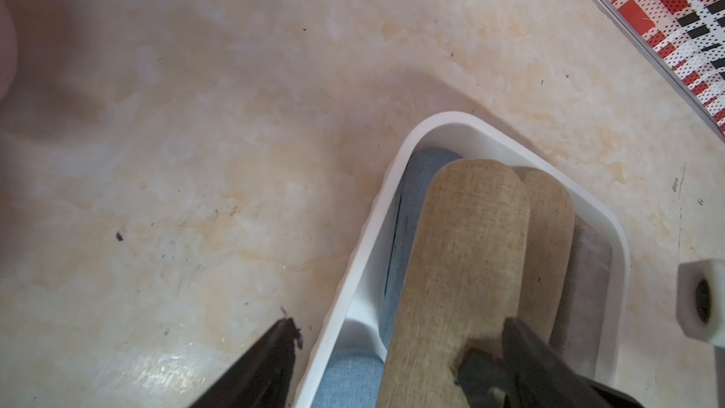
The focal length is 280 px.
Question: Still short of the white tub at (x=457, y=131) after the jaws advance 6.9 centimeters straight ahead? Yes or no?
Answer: Yes

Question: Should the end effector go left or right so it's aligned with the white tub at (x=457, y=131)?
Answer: Right

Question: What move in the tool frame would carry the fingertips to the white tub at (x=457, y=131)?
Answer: Right: 4.6 centimeters, up: 2.2 centimeters and forward: 13.7 centimeters

